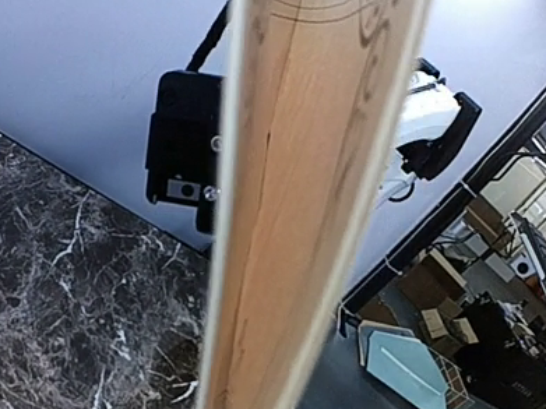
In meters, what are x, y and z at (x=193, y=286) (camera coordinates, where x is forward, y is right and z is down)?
(0.698, -0.118, 0.122)

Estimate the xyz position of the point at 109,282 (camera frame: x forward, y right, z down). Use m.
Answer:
(0.585, -0.210, 0.099)

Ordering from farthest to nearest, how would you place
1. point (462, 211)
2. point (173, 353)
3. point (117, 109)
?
1. point (462, 211)
2. point (117, 109)
3. point (173, 353)

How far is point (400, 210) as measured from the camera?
83.9cm

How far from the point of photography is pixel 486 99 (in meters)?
0.745

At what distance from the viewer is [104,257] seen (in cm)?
61.6

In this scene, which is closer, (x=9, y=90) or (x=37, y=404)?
(x=37, y=404)

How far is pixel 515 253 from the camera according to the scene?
86.1 cm

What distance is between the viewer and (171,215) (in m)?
0.792

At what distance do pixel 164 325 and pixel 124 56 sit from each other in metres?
0.415

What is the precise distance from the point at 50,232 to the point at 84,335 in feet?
0.542

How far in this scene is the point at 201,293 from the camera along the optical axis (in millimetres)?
700

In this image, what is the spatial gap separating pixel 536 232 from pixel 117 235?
69.1 centimetres

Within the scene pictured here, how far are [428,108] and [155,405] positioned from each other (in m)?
0.422

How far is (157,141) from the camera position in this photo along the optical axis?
218mm

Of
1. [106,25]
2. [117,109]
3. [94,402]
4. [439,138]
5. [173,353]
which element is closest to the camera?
[94,402]

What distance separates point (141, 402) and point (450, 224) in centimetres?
61.4

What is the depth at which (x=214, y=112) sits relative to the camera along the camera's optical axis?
20.2cm

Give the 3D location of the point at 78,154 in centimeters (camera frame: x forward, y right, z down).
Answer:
(76.9, -32.8, -9.1)

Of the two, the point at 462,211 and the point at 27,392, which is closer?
the point at 27,392

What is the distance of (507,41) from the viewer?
2.302 ft

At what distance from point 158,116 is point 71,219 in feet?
1.599

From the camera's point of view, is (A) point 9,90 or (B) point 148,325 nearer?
(B) point 148,325
